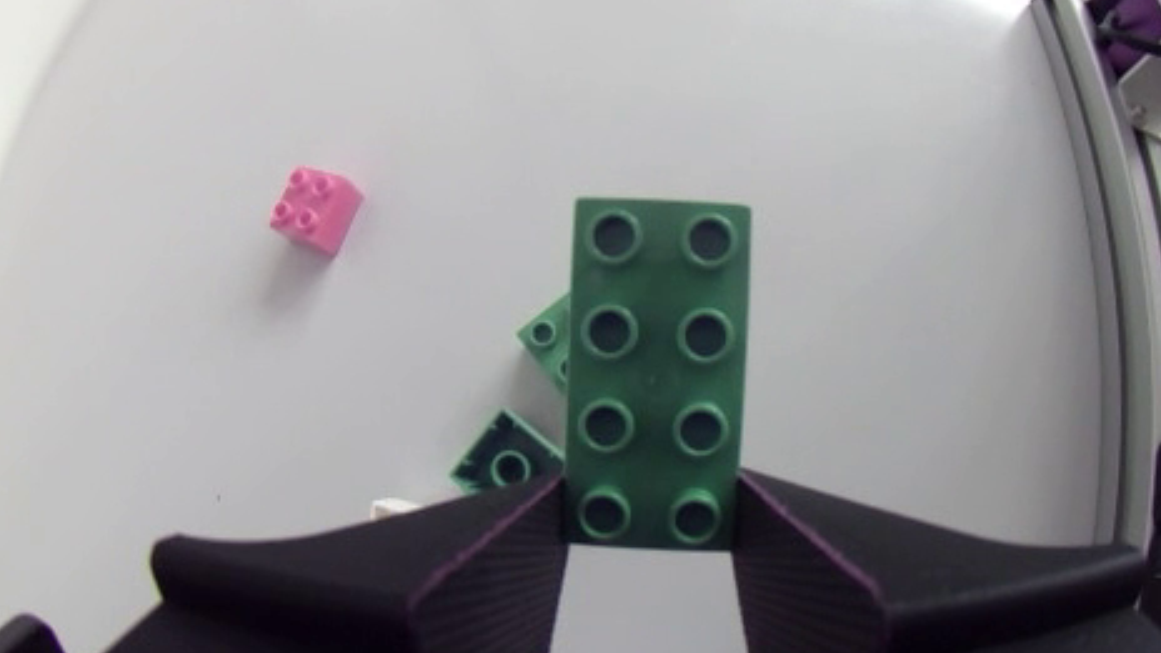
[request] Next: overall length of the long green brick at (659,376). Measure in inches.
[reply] 2.3in
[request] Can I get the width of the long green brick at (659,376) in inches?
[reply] 1.1in
